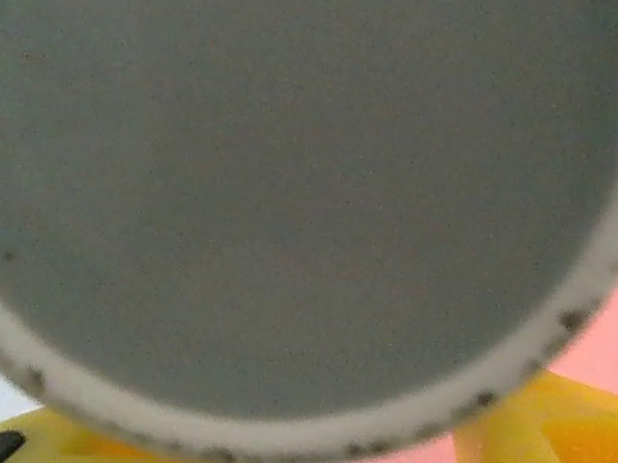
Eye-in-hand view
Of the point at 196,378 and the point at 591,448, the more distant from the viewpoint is the point at 591,448.
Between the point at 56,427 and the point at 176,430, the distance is 3.2 centimetres.
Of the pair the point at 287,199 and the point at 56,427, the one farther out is the point at 56,427.
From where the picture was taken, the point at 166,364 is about 4.3 centimetres away.
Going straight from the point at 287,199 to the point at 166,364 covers 1.5 centimetres.
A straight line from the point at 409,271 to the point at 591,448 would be 4.7 centimetres long.
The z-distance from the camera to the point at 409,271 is 4.1 centimetres.
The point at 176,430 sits 4.4 centimetres from the camera.
